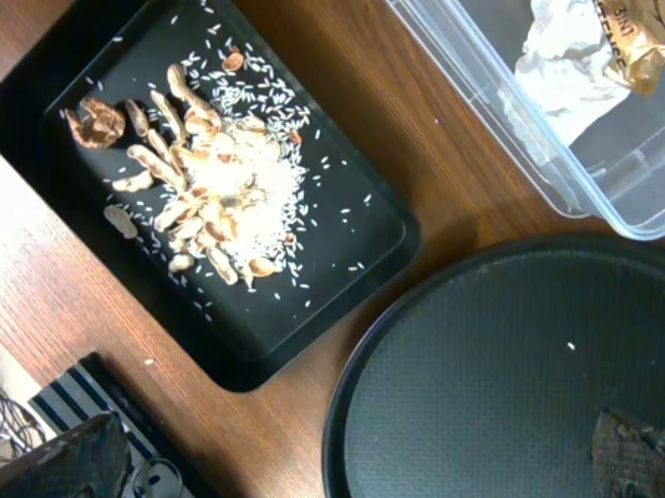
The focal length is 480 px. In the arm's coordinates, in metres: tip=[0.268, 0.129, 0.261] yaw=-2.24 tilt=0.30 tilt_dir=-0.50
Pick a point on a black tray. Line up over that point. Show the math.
Black tray: pixel (260, 330)
Going straight down, the gripper lands at: (380, 256)
Offset right in the image ≈ -0.093 m
Offset up in the image ≈ -0.062 m
Image right, in the arm's axes = (cos(yaw), sin(yaw)) = (cos(-2.24), sin(-2.24)) = (-0.620, -0.784)
Image up, in the arm's axes = (-sin(yaw), cos(yaw)) = (0.784, -0.620)
Move = offset right * image right + offset up * image up = -0.093 * (-0.620, -0.784) + (-0.062) * (0.784, -0.620) = (0.009, 0.111) m
New position = tip + move = (0.268, 0.129) + (0.009, 0.111) = (0.277, 0.240) m
Length of the move = sqrt(0.009^2 + 0.111^2) = 0.111 m
Lined up before the move (within 0.02 m)? 0.111 >= 0.02, so no
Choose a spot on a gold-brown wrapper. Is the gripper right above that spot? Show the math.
Gold-brown wrapper: pixel (649, 22)
Going straight down, the gripper lands at: (380, 256)
Offset right in the image ≈ 0.159 m
Offset up in the image ≈ 0.150 m
Image right, in the arm's axes = (cos(yaw), sin(yaw)) = (cos(-2.24), sin(-2.24)) = (-0.620, -0.784)
Image up, in the arm's axes = (-sin(yaw), cos(yaw)) = (0.784, -0.620)
Move = offset right * image right + offset up * image up = 0.159 * (-0.620, -0.784) + 0.150 * (0.784, -0.620) = (0.019, -0.218) m
New position = tip + move = (0.268, 0.129) + (0.019, -0.218) = (0.287, -0.089) m
Length of the move = sqrt(0.019^2 + (-0.218)^2) = 0.219 m
Lined up (within 0.02 m)? 0.219 >= 0.02, so no
